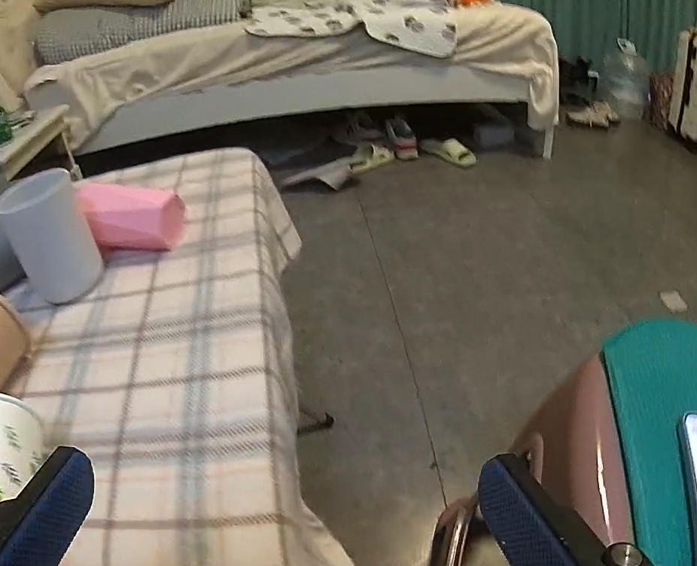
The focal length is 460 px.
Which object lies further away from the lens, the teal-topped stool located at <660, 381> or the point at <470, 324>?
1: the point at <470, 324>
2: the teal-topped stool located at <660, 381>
1
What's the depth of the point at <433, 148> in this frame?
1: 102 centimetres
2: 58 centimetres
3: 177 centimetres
3
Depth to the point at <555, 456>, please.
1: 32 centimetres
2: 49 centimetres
1
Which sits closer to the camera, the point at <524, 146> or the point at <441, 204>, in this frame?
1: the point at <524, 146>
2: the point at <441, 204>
2
